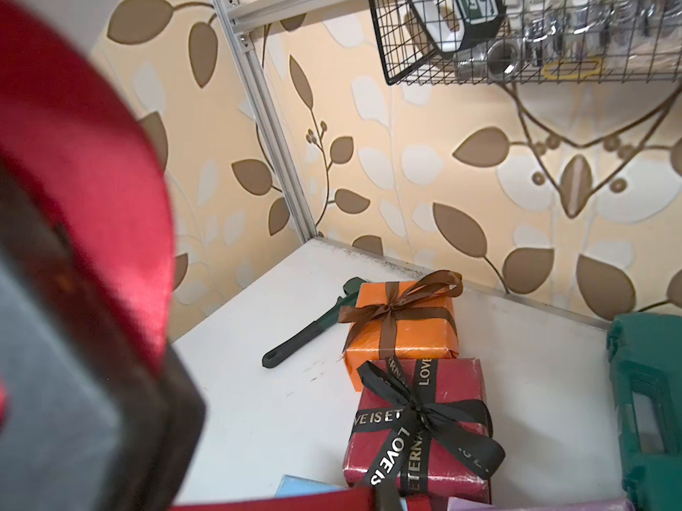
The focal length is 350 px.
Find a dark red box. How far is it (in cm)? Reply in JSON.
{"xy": [425, 422], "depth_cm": 35.1}
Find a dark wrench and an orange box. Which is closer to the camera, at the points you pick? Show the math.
Dark wrench: at (310, 328), depth ≈ 60.8 cm
Orange box: at (402, 328), depth ≈ 46.1 cm
Depths: 46.1 < 60.8
Closer to the camera: orange box
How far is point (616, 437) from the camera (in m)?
0.377
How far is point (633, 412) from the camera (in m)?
0.342
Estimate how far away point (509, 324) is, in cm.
52.7
